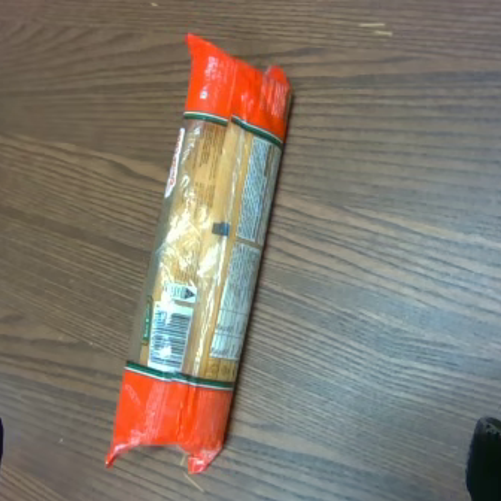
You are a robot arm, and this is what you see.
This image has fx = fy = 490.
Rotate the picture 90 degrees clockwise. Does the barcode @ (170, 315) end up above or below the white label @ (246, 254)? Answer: above
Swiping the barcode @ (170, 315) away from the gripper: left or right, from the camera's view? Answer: left
